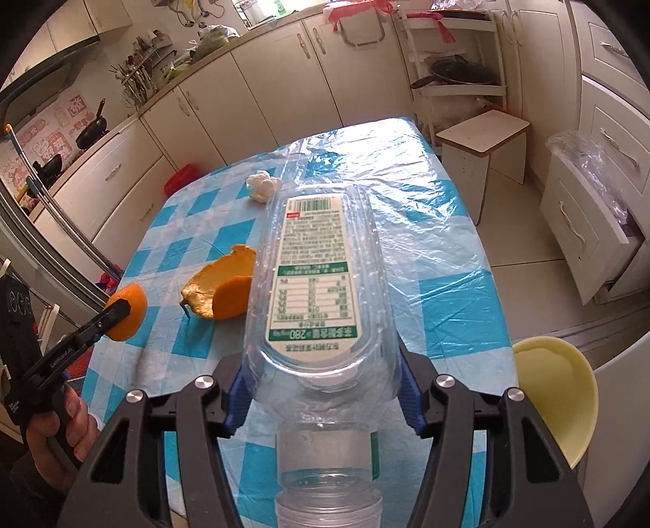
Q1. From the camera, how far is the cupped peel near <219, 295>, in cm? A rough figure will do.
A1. approximately 17 cm

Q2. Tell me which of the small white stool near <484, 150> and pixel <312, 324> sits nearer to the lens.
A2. pixel <312, 324>

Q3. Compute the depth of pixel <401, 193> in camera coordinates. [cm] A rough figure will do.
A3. approximately 22 cm

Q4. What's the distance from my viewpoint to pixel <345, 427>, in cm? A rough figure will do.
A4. approximately 7 cm

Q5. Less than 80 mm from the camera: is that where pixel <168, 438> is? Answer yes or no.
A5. no

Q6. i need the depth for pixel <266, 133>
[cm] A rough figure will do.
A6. approximately 113 cm

